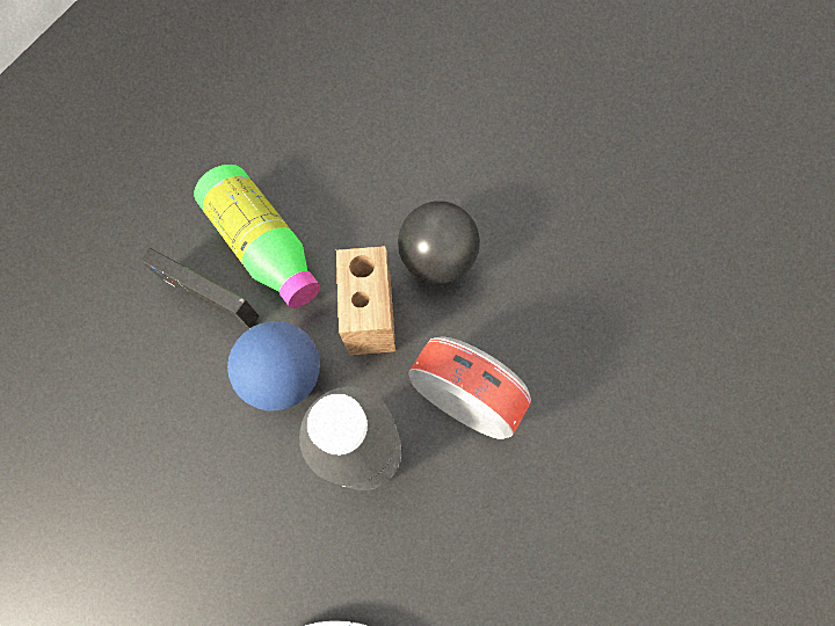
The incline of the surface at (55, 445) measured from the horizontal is 0°.
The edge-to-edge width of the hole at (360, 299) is 0.5 in.
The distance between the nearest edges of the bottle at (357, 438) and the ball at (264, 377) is 1.1 in.
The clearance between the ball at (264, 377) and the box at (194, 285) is 0.8 in.
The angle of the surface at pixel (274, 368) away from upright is 67°.
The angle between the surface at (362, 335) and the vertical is 1°.
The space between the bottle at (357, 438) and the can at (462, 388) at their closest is 1.2 in.
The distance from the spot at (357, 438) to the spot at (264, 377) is 4.7 in.
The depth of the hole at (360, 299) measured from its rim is 0.9 in.
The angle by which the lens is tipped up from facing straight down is 21°.
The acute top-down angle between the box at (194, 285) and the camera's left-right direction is 29°.
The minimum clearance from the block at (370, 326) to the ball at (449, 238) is 0.4 in.
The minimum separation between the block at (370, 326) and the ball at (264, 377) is 0.8 in.
